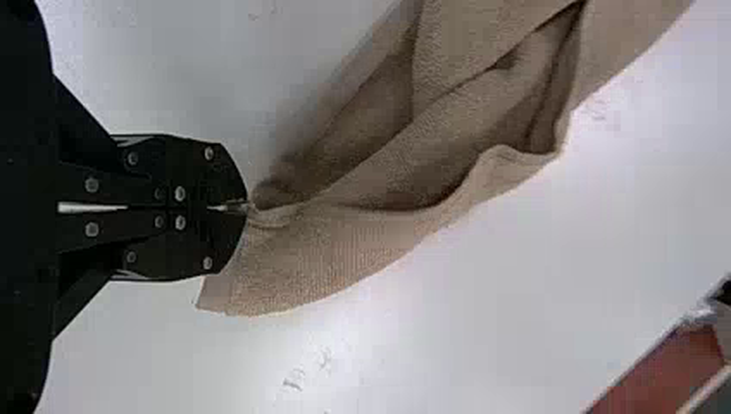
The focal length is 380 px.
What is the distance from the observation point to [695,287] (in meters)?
0.446

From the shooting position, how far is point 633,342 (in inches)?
17.32

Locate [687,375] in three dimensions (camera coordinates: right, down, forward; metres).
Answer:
(1.819, 0.978, 2.140)

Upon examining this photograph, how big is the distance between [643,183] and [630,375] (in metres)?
2.128

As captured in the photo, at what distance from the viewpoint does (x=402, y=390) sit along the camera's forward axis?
1.139 feet

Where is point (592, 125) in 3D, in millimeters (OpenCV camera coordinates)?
(194, -71, 326)

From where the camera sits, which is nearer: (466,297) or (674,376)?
(466,297)

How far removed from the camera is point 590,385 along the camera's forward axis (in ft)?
1.440

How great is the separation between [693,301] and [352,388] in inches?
16.93

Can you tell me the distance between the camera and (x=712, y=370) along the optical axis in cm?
221.9

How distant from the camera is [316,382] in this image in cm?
31.8

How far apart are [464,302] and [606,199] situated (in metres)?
0.171

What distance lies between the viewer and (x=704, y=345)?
82.65 inches

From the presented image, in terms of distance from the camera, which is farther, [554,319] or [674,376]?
[674,376]

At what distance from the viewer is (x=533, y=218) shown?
13.25 inches

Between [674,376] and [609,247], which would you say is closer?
[609,247]

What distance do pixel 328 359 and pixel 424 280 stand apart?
4.15 inches
